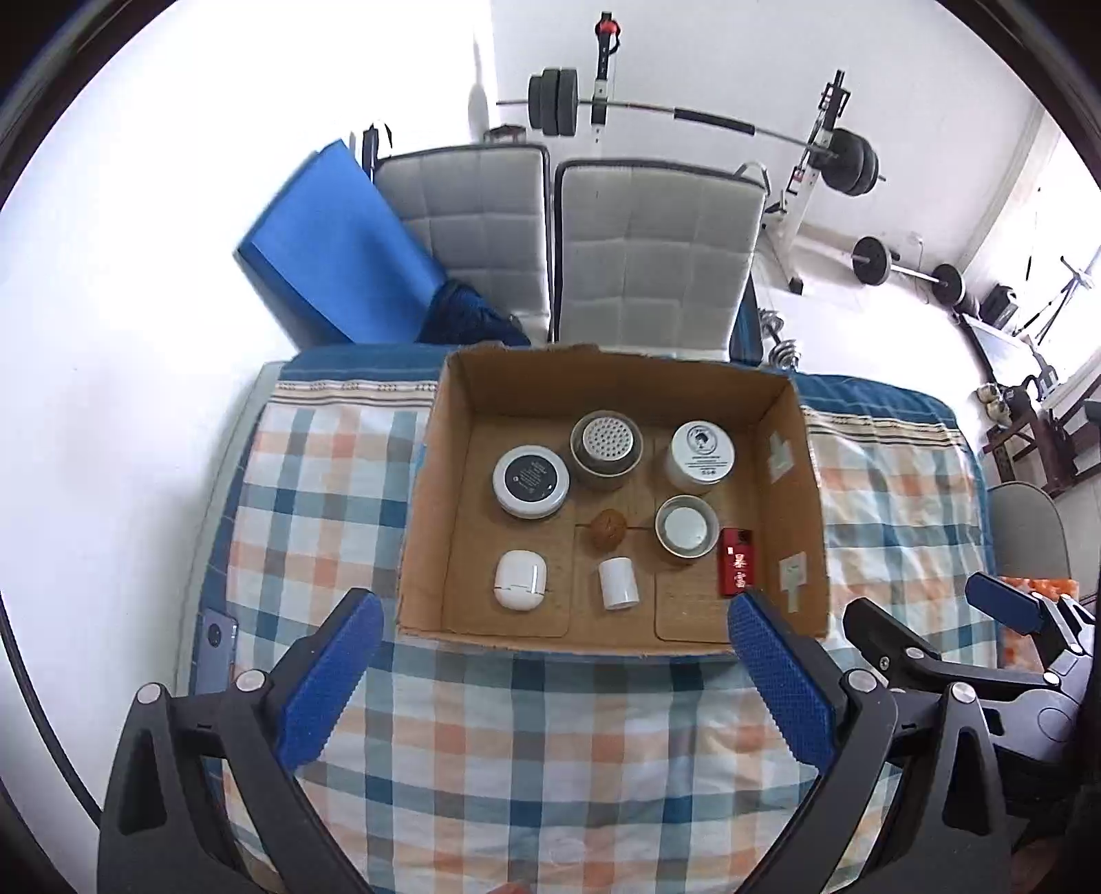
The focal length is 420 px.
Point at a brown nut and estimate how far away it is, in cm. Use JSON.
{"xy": [610, 528], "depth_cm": 39.8}
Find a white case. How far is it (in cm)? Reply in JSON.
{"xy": [519, 582], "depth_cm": 36.3}
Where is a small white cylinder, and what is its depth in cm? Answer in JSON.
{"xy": [616, 582], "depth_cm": 36.4}
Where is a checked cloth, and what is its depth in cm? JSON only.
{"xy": [550, 741], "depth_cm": 32.5}
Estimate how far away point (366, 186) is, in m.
0.598
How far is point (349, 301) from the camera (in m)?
0.641
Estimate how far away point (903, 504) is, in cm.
41.1
